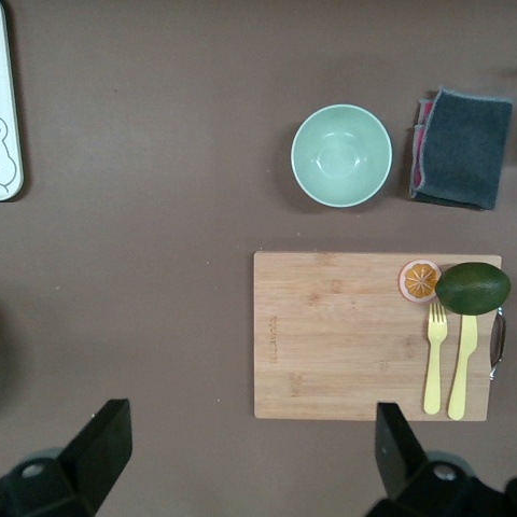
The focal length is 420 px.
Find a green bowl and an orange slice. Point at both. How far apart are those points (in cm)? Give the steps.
Green bowl: at (340, 148), depth ≈ 53.5 cm
Orange slice: at (419, 275), depth ≈ 55.1 cm
Difference across the image ≈ 19.5 cm
Depth difference = 55.1 - 53.5 = 1.6 cm
Distance = √(difference across the image² + depth difference²) = √(19.5² + 1.6²) = 19.6 cm
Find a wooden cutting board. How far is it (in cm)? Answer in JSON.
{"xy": [340, 341], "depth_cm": 57.3}
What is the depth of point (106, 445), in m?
0.128
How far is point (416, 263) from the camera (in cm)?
54.9
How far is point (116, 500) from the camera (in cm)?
63.5
